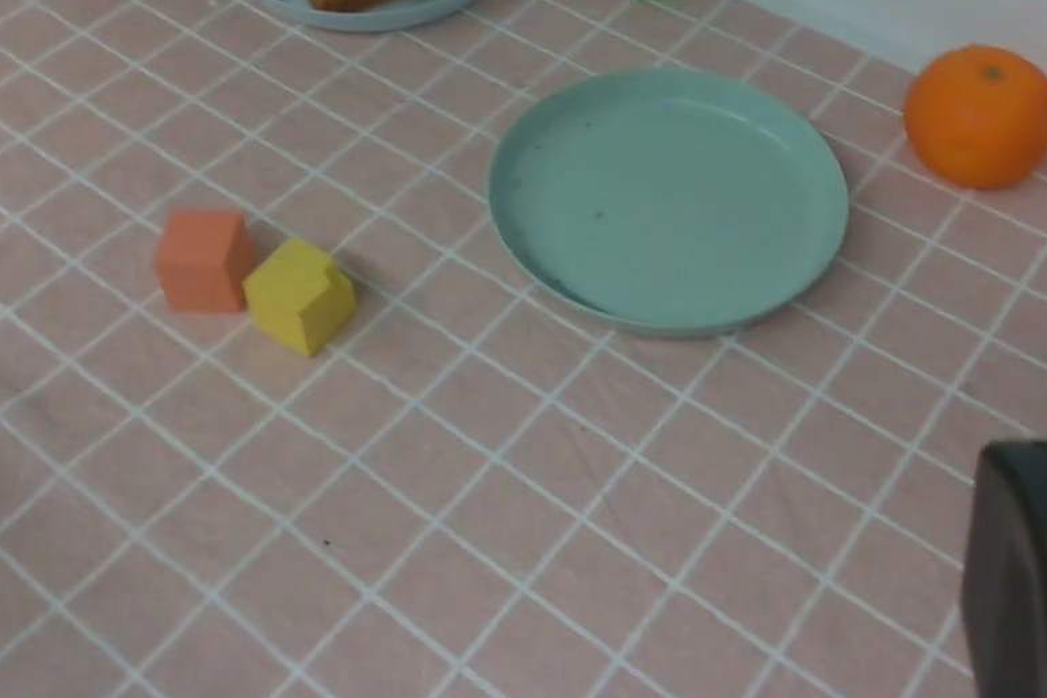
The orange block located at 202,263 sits 58.2 centimeters from the camera.
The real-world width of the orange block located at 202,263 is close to 4.7 centimeters.
